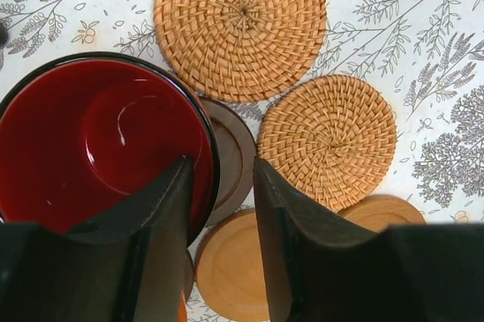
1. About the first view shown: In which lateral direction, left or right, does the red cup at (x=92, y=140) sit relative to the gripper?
Left.
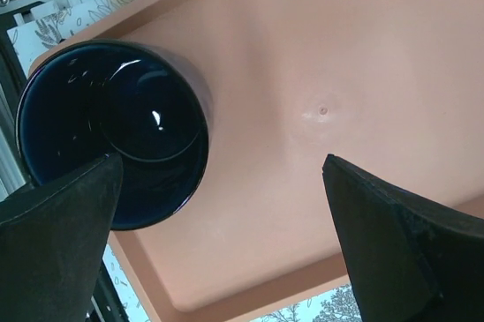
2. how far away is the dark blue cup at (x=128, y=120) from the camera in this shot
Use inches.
Approx. 9.5 inches.
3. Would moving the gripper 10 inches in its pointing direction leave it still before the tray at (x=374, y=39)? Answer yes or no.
No.
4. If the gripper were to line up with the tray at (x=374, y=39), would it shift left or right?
Right.
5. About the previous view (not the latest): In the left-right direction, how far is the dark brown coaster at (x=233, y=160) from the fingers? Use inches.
Right: 0.2 inches.
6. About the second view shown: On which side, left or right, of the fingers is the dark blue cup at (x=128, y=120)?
Left.
